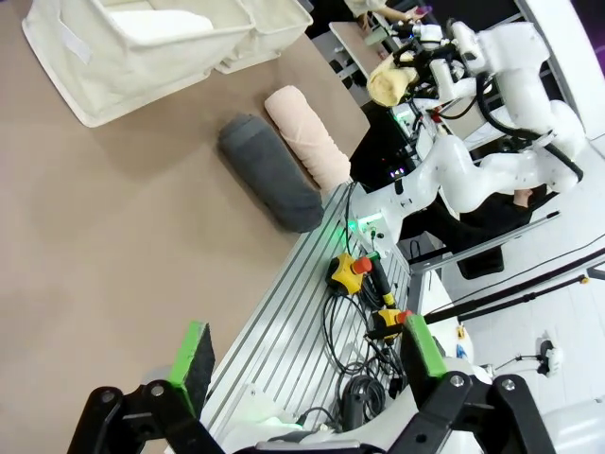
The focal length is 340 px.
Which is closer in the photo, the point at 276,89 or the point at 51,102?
the point at 51,102

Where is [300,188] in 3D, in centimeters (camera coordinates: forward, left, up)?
(50.6, 0.3, 6.5)

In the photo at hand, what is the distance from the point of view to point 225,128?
0.481 metres

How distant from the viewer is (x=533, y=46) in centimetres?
45.0

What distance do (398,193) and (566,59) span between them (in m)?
3.961

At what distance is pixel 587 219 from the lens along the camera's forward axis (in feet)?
7.878

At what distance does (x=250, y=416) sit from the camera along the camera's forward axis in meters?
0.516

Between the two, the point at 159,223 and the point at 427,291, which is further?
the point at 427,291

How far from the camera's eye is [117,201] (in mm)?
345

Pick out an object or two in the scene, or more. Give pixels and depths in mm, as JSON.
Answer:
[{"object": "red button", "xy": [348, 272], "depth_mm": 820}, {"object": "white towel", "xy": [156, 20], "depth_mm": 382}]

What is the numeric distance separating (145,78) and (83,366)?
0.311 metres

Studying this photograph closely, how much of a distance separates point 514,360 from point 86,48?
5.730 feet

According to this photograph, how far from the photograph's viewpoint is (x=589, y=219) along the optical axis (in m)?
2.384

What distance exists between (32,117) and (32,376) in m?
0.271

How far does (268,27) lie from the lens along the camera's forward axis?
2.401ft

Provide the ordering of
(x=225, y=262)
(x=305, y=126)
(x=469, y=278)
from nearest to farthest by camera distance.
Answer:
(x=225, y=262)
(x=305, y=126)
(x=469, y=278)

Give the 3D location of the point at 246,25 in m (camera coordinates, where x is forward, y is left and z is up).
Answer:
(0.436, 0.082, 0.304)

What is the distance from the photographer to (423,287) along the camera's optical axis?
3.892ft
